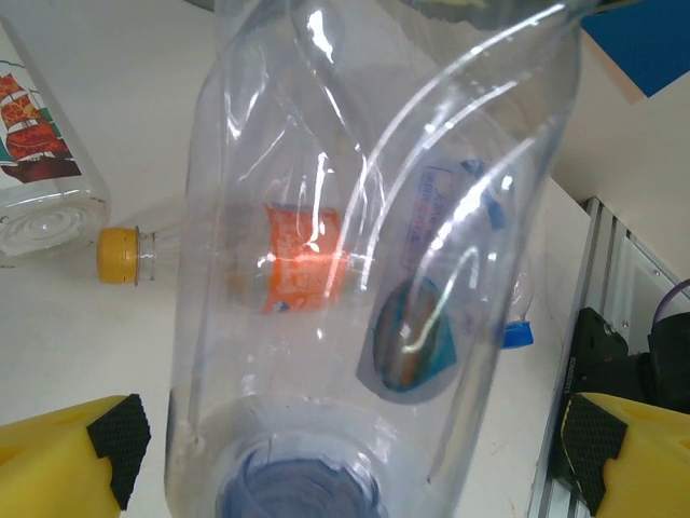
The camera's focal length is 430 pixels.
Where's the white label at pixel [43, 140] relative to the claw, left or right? Left
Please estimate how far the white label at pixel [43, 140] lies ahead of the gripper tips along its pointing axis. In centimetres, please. 13.3cm
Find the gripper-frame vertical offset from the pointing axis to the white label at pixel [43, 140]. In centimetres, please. 3.6cm up
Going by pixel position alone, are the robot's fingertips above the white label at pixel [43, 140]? No
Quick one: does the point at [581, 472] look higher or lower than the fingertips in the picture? Lower
